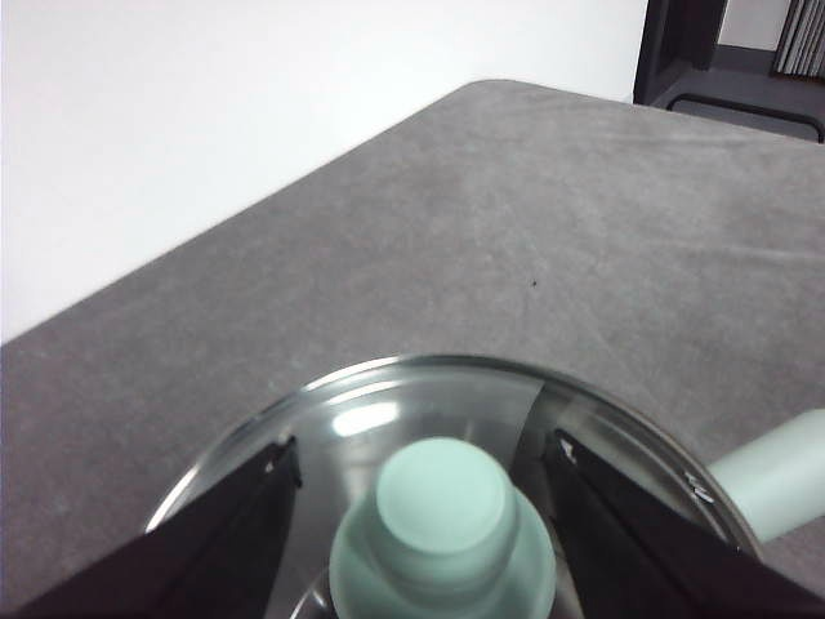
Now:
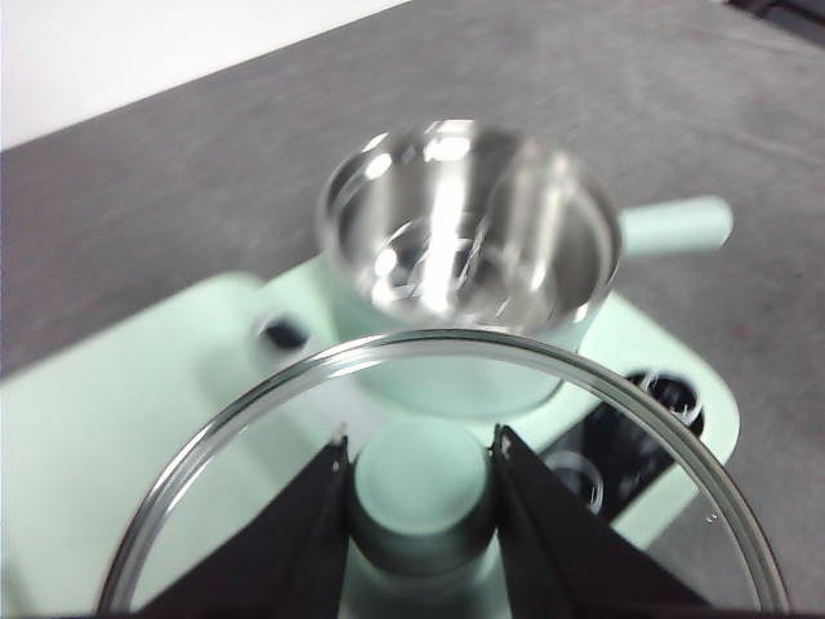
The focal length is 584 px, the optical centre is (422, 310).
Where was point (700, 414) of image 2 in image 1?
out of view
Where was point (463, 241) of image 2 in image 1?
hidden
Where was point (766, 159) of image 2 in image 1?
[780, 274]
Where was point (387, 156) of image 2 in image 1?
hidden
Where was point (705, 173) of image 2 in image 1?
[717, 309]
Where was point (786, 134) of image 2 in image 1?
[788, 237]
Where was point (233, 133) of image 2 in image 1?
[89, 391]
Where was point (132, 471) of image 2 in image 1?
out of view
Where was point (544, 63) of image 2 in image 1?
[479, 212]
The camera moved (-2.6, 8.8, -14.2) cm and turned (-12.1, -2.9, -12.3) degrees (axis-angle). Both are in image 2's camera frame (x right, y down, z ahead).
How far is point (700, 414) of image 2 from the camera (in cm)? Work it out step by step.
Match in image 1: out of view, so can't triangulate
Depth by eye ~ 32.9 cm
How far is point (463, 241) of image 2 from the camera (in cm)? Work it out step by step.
Match in image 1: hidden, so can't triangulate
Depth by eye ~ 37.3 cm
